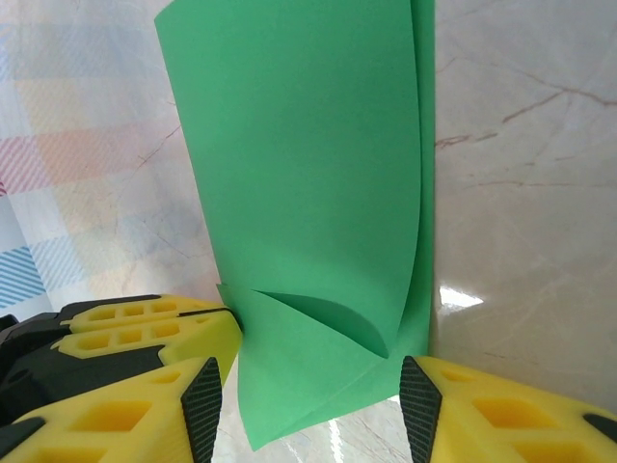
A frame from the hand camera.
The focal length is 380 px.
How far apart are the spot at pixel x=456, y=289 and the spot at pixel x=422, y=319 in real space, point to point (mm)? Roughly is fine.
14 mm

Tell me the distance between the camera and the spot at pixel x=456, y=289. Give it in mm. Roughly is fine.
86 mm

Taking 510 mm as the threshold, is the spot at pixel x=52, y=85 beyond it from the camera? (yes/no)
No

Where along the depth axis is the spot at pixel x=58, y=305, counting from the camera (mm)? Roughly is fine.
549 mm

